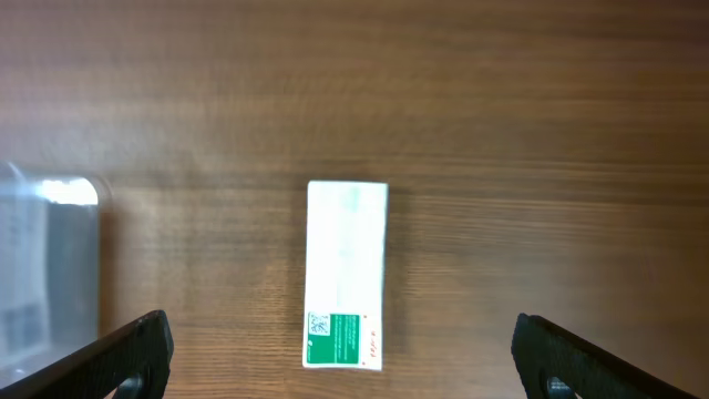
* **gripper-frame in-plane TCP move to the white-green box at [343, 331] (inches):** left: 0.2, then down: 4.1
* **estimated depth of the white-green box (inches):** 9.1
